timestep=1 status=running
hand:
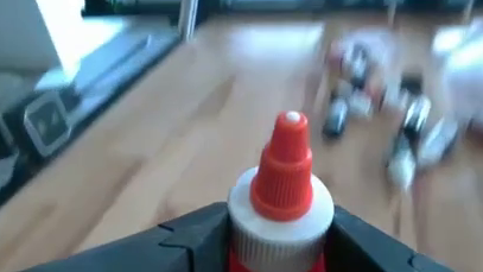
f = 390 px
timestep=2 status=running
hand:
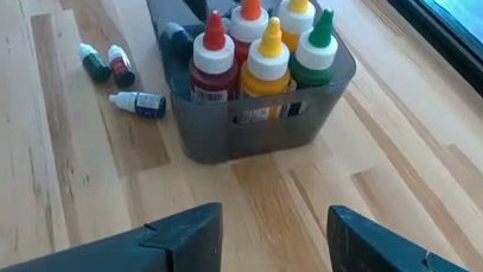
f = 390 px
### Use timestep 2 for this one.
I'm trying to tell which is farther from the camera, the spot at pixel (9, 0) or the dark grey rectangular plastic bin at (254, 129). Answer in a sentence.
My answer is the spot at pixel (9, 0).

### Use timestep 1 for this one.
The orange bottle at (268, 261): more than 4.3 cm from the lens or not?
Yes

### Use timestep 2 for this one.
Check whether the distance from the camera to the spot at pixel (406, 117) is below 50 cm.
Yes

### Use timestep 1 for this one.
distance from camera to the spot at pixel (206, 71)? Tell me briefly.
Roughly 50 cm from the viewpoint.

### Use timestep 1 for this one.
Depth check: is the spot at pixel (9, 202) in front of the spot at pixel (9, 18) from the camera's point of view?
Yes

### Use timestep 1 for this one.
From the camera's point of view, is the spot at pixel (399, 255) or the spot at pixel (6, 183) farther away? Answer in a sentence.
The spot at pixel (6, 183) lies farther out.

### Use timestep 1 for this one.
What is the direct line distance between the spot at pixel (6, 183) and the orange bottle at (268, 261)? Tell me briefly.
Around 33 cm, point to point.

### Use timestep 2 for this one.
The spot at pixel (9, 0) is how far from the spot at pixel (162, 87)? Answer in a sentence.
I'd say 22 cm.

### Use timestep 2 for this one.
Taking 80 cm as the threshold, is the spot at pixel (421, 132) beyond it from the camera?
No

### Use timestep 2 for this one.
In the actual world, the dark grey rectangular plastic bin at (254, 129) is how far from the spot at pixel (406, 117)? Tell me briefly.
Straight line: 17 cm.

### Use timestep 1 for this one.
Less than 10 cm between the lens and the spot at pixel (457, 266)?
No

